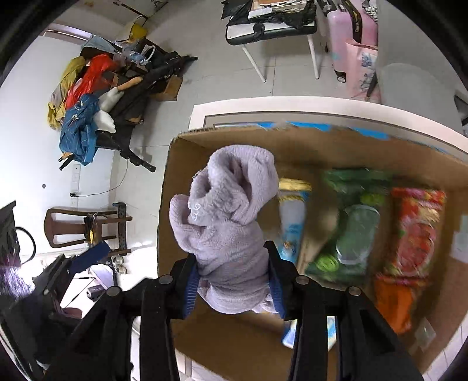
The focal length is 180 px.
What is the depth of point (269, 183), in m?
0.093
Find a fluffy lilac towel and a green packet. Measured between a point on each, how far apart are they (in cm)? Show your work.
Fluffy lilac towel: pixel (228, 216), depth ≈ 8.9 cm
Green packet: pixel (351, 222), depth ≈ 14.4 cm
Difference across the image ≈ 11.6 cm
Depth difference = 14.4 − 8.9 = 5.5 cm
Total distance = √(difference across the image² + depth difference²) = √(11.6² + 5.5²) = 12.8 cm
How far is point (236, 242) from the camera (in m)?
0.091
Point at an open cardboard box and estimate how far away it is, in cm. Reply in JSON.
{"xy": [187, 333], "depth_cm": 19.3}
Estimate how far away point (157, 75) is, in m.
1.132
